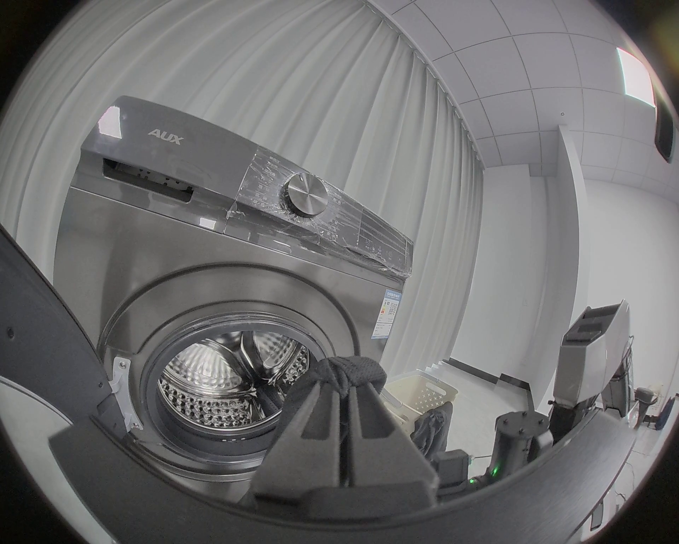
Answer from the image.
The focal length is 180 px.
[request] In this image, which is closer: the point at x=413, y=129 or the point at x=263, y=239? Tell me briefly.
[reply] The point at x=263, y=239, by the look of it.
[request] In this image, which is closer: the point at x=258, y=204 or the point at x=363, y=310? Tell me briefly.
[reply] The point at x=258, y=204, by the look of it.
[request] In this image, which is closer: the point at x=394, y=171 or the point at x=266, y=270? Tell me briefly.
[reply] The point at x=266, y=270, by the look of it.
[request] What's the depth to the point at x=369, y=284 (centimeters)? Tell me briefly.
[reply] 34.2 cm, roughly.
[request] What distance is there between the point at x=394, y=171 and the point at x=369, y=284 (centimeters)? Tell me briefly.
[reply] 89.3 cm or so.
